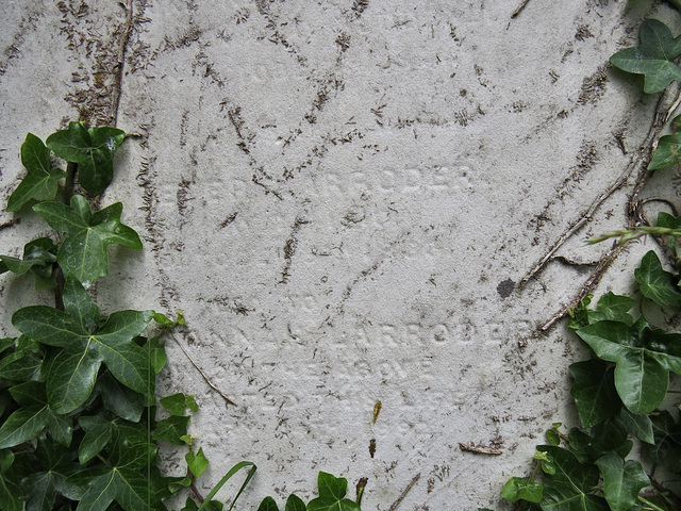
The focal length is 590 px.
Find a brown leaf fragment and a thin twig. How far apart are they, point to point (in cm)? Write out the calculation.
Brown leaf fragment: at (479, 449), depth ≈ 34.4 cm
Thin twig: at (623, 177), depth ≈ 34.1 cm
Difference across the image ≈ 17.8 cm
Depth difference = 34.4 - 34.1 = 0.3 cm
Straight-line distance = sqrt(difference across the image^2 + depth difference^2) = sqrt(17.8^2 + 0.3^2) = 17.8 cm
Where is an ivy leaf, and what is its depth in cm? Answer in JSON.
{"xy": [86, 346], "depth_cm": 31.3}
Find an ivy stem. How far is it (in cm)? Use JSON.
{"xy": [67, 201], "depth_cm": 34.5}
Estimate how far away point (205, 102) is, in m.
0.34
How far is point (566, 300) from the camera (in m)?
0.34
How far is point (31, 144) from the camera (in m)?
0.33
